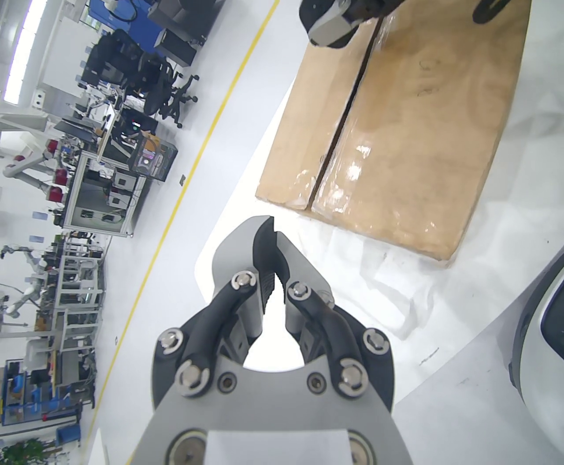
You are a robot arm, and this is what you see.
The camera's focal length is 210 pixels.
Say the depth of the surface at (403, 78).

0.191 m or so.

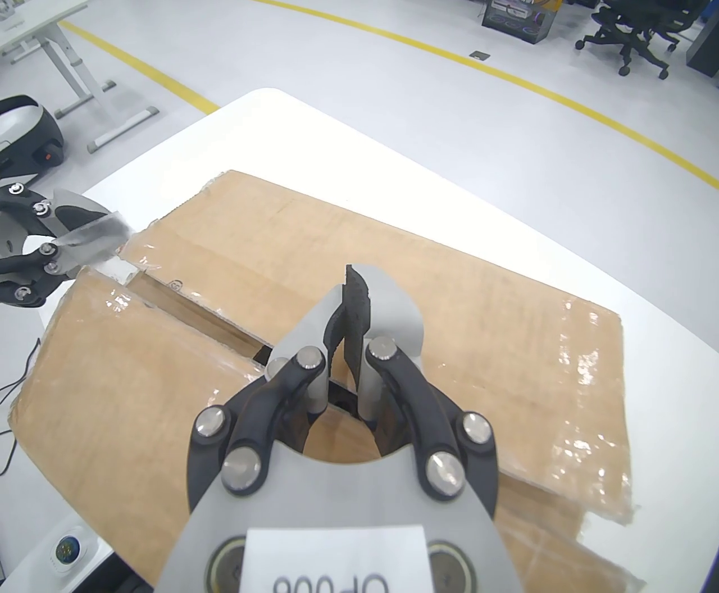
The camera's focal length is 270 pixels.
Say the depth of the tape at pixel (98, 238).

0.192 m or so.

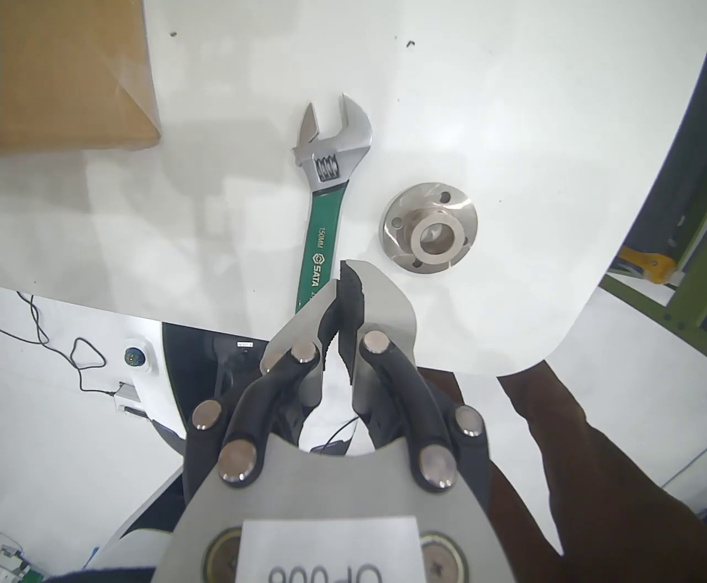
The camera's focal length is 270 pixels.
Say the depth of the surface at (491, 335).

0.195 m or so.

